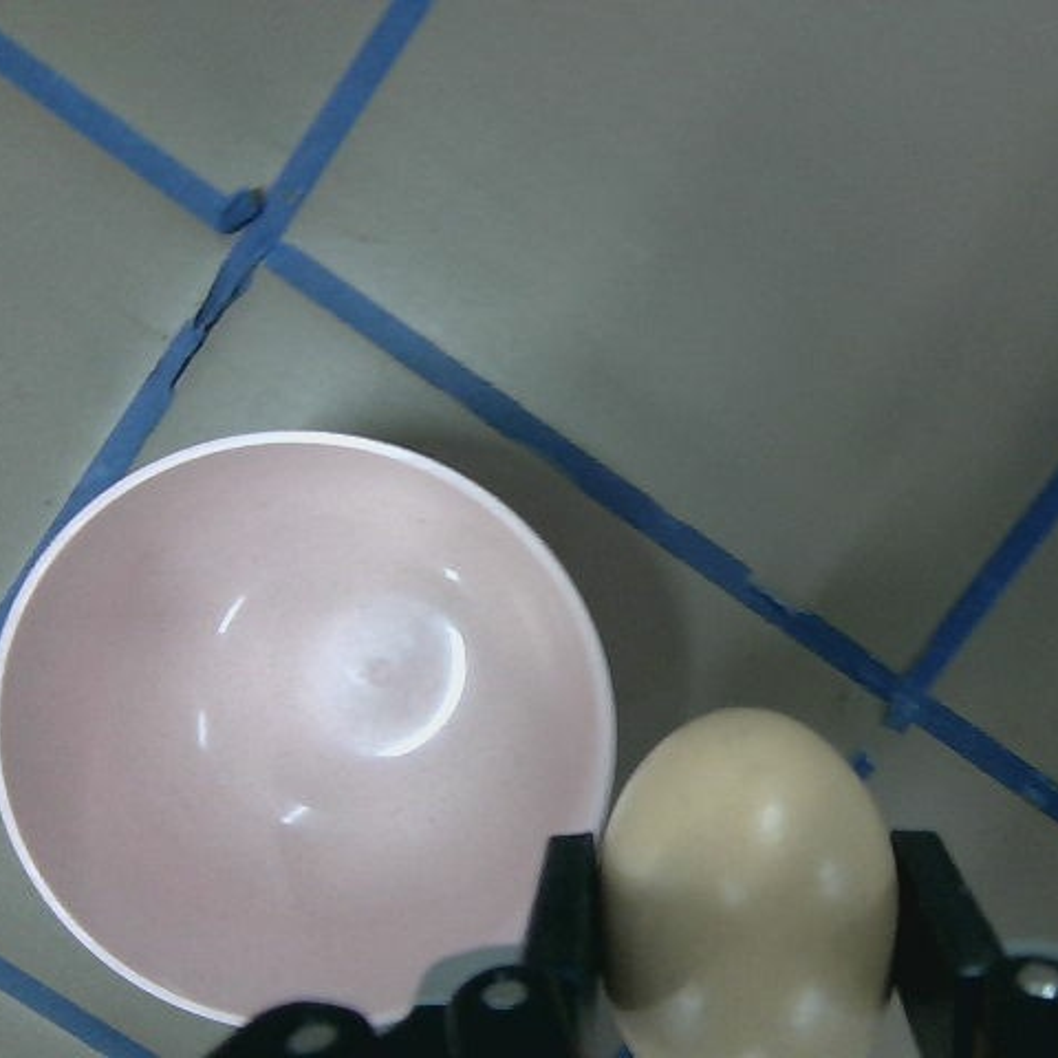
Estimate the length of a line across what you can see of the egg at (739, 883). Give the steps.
Actual span ≈ 3.9 cm
Opposite edges: (602, 883), (895, 883)
Span in the image = 895 - 602 = 293 px
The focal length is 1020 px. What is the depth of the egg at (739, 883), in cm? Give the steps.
Depth = focal length × actual span / span in the image = 1020 × 3.9 / 293 = 13.6 cm
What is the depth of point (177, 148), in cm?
31.1
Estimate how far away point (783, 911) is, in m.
0.125
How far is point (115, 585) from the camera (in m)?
0.301
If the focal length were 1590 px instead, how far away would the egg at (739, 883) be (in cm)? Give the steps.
Depth = focal length × actual span / span in the image = 1590 × 3.9 / 293 = 21.2 cm
